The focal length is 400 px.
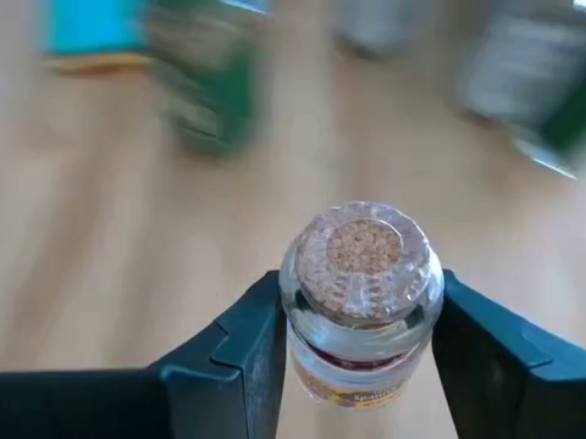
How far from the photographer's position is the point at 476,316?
0.074 meters

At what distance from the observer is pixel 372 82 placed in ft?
0.882

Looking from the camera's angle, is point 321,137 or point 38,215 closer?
point 38,215

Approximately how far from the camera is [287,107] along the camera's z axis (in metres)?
0.255

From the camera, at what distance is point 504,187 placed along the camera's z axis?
9.17 inches

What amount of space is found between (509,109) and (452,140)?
4.2 cm

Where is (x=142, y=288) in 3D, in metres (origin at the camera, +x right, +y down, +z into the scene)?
(-0.073, 0.034, 0.198)

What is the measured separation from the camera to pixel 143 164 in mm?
231

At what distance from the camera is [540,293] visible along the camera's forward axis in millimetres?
202

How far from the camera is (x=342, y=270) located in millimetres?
84

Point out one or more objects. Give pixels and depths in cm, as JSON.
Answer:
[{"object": "cork-brown lid", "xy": [361, 259], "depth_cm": 8.6}]

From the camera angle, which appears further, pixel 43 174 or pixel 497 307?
pixel 43 174

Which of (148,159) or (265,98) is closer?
(148,159)

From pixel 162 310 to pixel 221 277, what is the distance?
3.1 cm

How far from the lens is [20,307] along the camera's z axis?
0.191 metres

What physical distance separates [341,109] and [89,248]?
0.168m

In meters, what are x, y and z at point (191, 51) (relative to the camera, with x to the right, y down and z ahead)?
(-0.041, -0.069, 0.164)

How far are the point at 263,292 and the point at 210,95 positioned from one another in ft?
0.395
